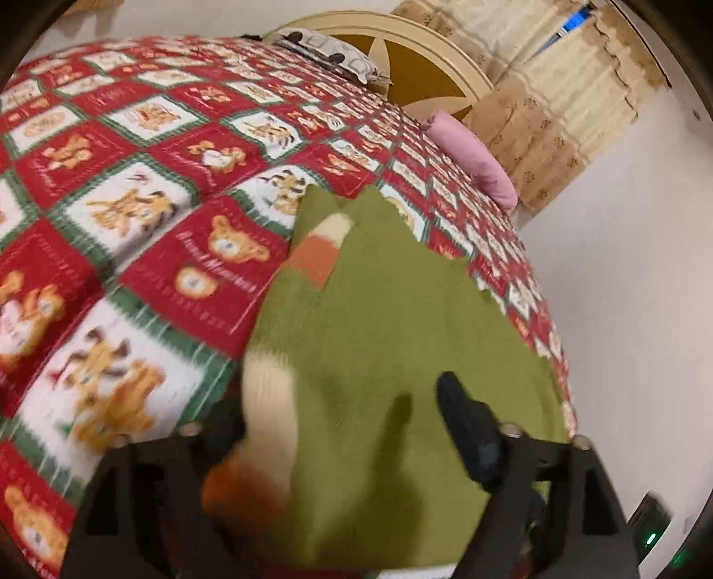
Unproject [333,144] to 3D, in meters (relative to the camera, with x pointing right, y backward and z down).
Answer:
(-0.020, -0.332, -0.222)

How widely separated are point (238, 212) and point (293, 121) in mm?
225

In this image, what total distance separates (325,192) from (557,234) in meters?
2.032

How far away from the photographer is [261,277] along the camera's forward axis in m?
0.150

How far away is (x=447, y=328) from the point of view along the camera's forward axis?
0.650ft

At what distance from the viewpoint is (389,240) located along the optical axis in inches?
8.24

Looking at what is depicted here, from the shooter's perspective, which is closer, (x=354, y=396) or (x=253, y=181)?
(x=354, y=396)

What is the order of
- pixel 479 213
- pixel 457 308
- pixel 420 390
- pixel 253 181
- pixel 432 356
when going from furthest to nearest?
pixel 479 213 > pixel 457 308 > pixel 253 181 > pixel 432 356 > pixel 420 390

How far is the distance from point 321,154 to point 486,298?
0.267m

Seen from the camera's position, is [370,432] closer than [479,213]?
Yes

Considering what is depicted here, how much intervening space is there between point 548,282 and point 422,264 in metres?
2.028

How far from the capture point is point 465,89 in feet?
3.469

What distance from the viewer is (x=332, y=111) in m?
0.450

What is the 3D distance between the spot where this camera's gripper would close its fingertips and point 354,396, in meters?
0.015

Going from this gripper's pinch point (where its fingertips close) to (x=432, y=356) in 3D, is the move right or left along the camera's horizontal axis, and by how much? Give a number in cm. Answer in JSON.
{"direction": "right", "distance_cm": 5.3}

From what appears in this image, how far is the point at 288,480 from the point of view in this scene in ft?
0.255

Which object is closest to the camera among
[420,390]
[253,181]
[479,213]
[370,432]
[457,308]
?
[370,432]

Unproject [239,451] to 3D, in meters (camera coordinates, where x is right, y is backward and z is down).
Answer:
(-0.037, -0.077, 0.050)

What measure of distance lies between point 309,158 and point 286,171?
62mm

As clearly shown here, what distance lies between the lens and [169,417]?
82mm

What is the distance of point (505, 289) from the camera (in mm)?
412

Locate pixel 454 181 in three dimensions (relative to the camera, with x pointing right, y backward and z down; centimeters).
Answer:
(31.2, -70.1, -36.3)

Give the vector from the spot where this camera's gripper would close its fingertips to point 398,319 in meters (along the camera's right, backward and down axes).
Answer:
(0.030, -0.032, -0.026)

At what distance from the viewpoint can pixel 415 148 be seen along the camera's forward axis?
630 mm

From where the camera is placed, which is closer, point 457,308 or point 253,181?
point 253,181

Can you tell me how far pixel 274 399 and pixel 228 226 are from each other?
0.114m

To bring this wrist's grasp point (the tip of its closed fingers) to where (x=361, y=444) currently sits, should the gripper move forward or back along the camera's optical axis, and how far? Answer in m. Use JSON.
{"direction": "back", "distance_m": 0.023}
